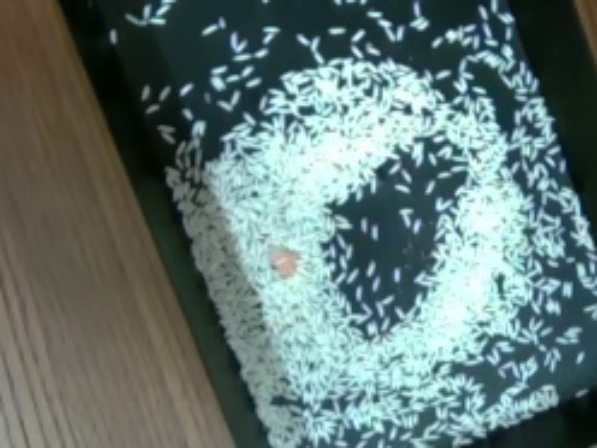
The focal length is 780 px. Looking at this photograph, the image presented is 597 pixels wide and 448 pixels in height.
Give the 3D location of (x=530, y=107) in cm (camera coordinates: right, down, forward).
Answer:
(10.4, -5.2, 34.6)

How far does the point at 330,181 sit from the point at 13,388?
155 mm

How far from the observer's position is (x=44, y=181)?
0.339 meters

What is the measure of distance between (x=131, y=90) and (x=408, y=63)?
0.116 metres

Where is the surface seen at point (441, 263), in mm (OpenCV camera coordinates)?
(63, 17, 339)

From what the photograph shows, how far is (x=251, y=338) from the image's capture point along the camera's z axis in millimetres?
334

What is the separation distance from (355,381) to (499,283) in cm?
7.7

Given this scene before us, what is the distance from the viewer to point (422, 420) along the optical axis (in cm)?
33.4

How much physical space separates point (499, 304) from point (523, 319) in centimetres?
1.3

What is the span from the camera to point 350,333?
33.5cm

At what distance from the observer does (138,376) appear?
1.097ft

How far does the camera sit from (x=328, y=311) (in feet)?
1.101

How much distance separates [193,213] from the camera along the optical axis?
33.7cm

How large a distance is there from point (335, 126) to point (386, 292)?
0.074 meters

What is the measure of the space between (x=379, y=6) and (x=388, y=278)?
0.386ft

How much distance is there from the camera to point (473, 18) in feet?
1.141

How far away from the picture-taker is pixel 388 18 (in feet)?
1.138

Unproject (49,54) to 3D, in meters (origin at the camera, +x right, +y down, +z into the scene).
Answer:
(-0.099, -0.068, 0.343)
